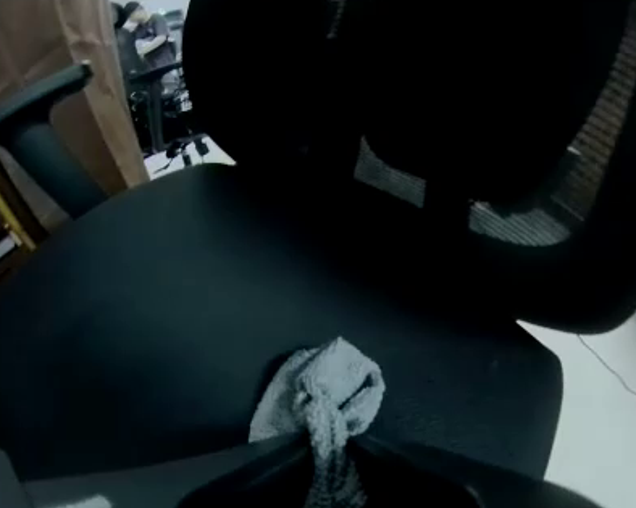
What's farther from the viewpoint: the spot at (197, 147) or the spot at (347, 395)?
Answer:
spot at (197, 147)
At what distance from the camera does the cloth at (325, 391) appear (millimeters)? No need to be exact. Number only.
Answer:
95
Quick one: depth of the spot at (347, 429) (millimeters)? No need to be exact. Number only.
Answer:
85
